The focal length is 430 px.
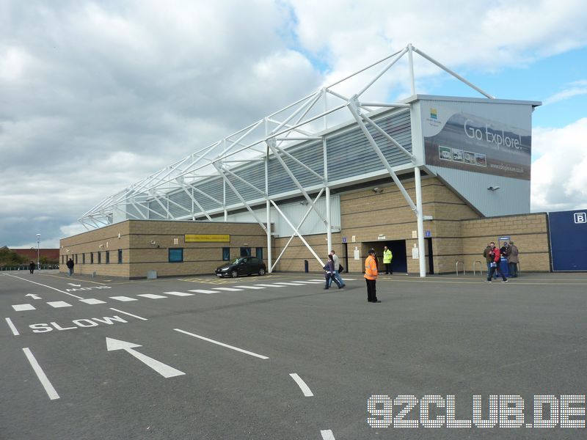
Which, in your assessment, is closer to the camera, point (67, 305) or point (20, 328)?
point (20, 328)

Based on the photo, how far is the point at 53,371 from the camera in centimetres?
652

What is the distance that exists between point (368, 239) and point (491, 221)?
7.93 m

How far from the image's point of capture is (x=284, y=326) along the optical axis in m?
9.62

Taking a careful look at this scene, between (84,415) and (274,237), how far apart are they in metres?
35.7

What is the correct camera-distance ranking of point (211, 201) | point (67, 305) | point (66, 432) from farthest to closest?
point (211, 201) → point (67, 305) → point (66, 432)

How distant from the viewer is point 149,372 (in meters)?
6.26

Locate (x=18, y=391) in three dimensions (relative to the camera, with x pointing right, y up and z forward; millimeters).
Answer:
(-3591, -2249, 5594)

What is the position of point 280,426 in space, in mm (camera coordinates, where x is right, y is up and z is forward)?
(-125, -2008, 4160)

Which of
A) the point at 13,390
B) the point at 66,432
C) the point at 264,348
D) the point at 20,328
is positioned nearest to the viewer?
the point at 66,432

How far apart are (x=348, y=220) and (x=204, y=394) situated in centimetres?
2680

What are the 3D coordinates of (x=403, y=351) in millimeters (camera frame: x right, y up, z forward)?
(1768, -2123, 6898)

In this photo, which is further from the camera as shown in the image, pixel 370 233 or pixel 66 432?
pixel 370 233

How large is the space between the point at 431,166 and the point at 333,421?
22.7 m

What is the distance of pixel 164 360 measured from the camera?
6.93 meters

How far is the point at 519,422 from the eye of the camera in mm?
4062

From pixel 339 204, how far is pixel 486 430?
2850 centimetres

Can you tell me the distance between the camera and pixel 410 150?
2552 centimetres

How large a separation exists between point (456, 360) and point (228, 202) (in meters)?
40.0

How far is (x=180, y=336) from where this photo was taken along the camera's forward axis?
883 centimetres

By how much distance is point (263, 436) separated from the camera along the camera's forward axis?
395 centimetres

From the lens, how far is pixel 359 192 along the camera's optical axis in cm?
3052
